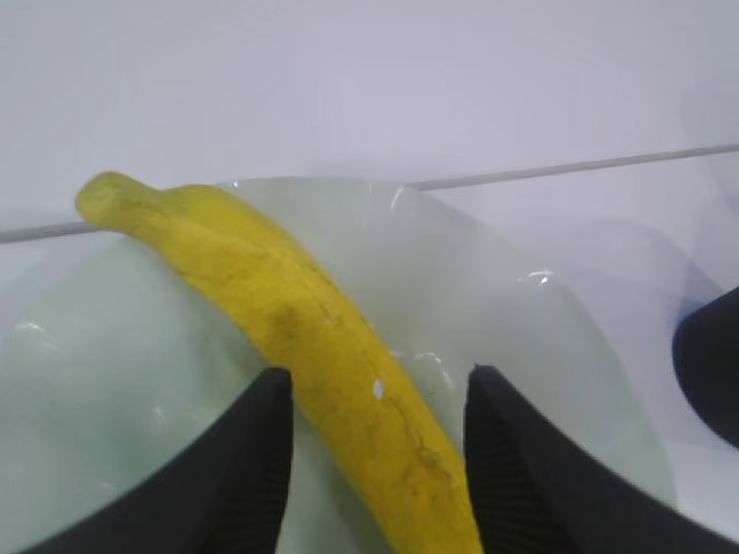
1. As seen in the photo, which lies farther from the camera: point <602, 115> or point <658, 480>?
point <602, 115>
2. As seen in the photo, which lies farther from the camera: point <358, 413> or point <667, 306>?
point <667, 306>
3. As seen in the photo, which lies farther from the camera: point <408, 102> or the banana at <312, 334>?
point <408, 102>
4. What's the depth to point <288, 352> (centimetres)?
19.8 centimeters
